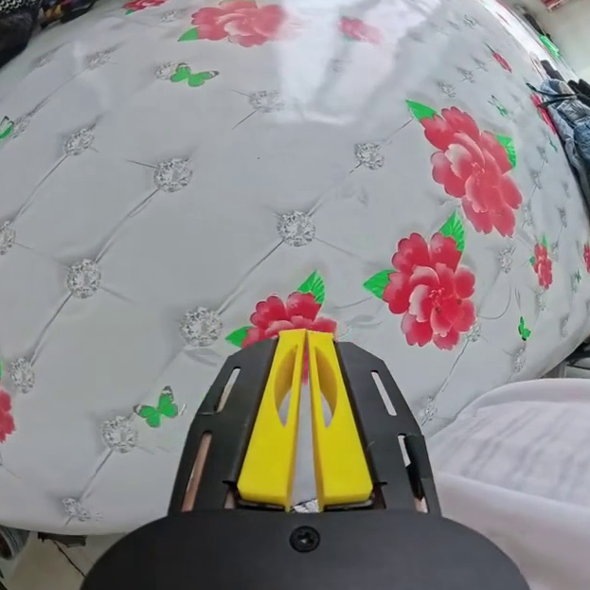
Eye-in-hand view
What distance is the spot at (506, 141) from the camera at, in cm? approximately 29.9cm
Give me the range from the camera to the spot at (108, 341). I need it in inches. approximately 6.8in
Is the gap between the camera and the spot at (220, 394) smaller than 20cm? yes
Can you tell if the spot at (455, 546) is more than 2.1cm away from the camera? yes
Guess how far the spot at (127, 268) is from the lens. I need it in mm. approximately 181mm
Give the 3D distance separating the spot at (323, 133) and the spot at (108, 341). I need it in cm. approximately 25.3cm
